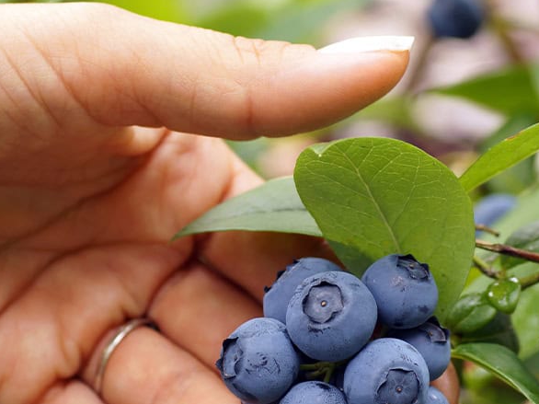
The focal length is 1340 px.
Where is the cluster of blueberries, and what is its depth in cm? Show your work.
Pixel: (345, 358)
Opposite edges: (221, 351), (447, 363)
Size in pixels = sqrt((447 - 221)^2 + (363 - 351)^2) = 226 px
Real size ≈ 3.8 cm
Depth = focal length * real size / size in pixels = 1340 * 3.8 / 226 = 22.5 cm
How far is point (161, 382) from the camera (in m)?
0.289
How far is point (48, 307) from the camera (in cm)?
30.8
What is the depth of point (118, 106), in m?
0.257
